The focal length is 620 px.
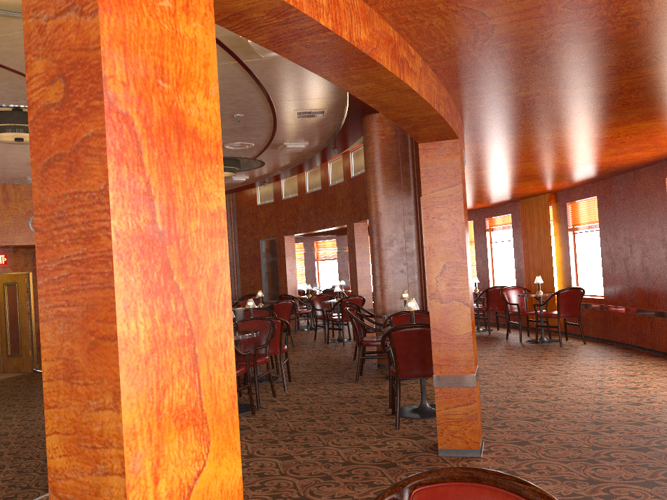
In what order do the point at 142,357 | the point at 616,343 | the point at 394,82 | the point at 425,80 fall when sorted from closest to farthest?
the point at 142,357 < the point at 394,82 < the point at 425,80 < the point at 616,343

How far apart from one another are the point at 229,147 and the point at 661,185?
5912mm

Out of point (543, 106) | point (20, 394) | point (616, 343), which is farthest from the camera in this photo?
point (20, 394)

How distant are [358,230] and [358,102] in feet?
13.1

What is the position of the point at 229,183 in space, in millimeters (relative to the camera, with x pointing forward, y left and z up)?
(13130, 2182, 1400)

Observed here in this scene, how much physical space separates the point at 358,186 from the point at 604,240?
13.3ft

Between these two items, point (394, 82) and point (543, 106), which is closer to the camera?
point (394, 82)

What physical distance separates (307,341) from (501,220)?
422 cm

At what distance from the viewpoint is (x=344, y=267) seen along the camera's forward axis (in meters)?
14.7

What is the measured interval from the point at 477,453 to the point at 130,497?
314 cm

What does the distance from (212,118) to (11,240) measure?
11.0 m

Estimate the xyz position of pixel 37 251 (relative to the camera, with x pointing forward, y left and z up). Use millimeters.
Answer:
(1387, 655, -3)

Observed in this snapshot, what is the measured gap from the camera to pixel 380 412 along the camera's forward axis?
5.35 m

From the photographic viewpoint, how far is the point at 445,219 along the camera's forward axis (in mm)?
4039

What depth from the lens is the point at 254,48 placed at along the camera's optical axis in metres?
5.20

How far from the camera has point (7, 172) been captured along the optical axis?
10.4 metres

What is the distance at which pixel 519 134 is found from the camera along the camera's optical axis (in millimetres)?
4988

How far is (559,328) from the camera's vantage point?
8.52 metres

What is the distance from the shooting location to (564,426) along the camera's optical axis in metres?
4.53

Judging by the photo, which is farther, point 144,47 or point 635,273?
point 635,273

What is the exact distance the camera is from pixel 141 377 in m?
1.28

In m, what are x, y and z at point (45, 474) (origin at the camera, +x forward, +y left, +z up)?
(5.55, 2.56, -2.00)

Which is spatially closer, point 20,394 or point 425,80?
point 425,80
